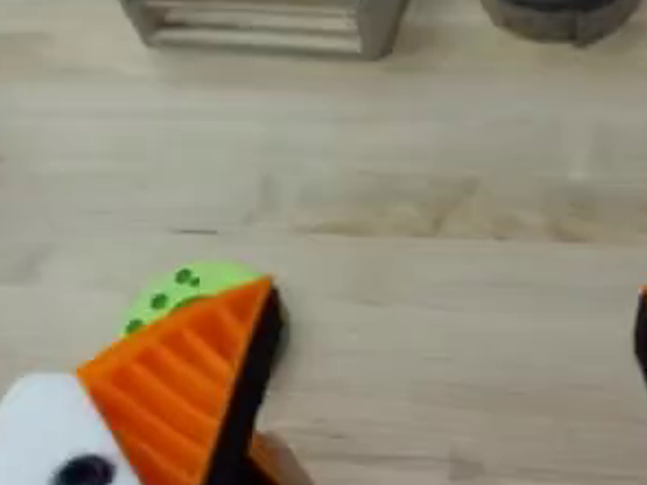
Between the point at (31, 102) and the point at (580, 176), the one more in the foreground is the point at (580, 176).
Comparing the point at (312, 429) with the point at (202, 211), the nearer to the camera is the point at (312, 429).
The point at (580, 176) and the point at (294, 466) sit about twenty-three centimetres from each other.
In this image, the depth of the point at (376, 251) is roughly forty-six centimetres.
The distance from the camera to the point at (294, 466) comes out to forty centimetres.
